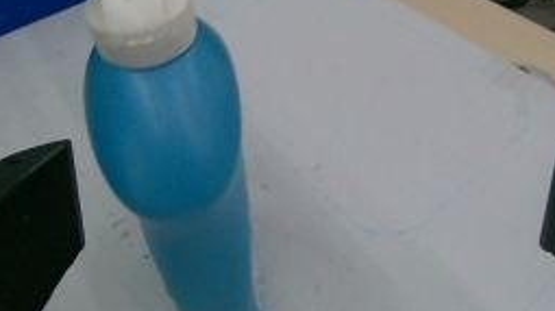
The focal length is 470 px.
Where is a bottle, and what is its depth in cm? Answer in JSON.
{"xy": [164, 112], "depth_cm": 13.8}
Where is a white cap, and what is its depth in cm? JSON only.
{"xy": [138, 5], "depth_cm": 12.9}
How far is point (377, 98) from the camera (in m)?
0.369
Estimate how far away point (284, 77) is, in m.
0.392
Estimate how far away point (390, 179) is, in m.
0.320
